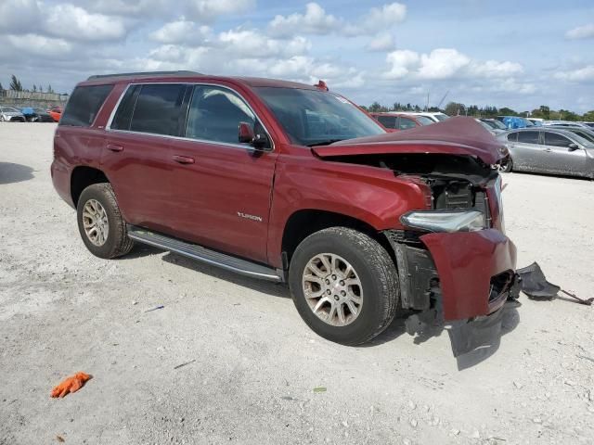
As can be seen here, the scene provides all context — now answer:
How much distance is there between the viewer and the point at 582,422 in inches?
118

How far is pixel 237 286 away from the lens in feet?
16.5

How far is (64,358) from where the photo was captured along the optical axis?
142 inches

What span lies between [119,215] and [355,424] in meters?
3.53

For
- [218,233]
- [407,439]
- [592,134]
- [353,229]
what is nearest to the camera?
[407,439]

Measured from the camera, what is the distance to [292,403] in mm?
3148

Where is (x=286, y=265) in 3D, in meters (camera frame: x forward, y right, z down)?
(4.14, -0.08, 0.34)

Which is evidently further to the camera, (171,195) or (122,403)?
(171,195)

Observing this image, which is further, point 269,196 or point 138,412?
point 269,196

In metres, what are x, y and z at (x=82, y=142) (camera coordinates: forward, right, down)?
(5.63, -2.32, -0.87)

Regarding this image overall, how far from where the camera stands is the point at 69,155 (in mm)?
5793

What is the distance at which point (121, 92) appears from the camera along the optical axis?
17.9 ft

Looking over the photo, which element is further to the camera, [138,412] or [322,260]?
[322,260]

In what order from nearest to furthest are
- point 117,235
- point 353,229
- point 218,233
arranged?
point 353,229 → point 218,233 → point 117,235

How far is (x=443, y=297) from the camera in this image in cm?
326

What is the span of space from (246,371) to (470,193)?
78.9 inches

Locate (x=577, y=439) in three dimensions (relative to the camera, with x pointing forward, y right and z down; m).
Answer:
(2.84, 1.53, 1.19)

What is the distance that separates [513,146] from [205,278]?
13.3 metres

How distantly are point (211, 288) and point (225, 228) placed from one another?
0.85 metres

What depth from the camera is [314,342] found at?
12.8ft

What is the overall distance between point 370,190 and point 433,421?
148 cm

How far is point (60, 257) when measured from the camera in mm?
5824

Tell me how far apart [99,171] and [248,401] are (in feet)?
11.7
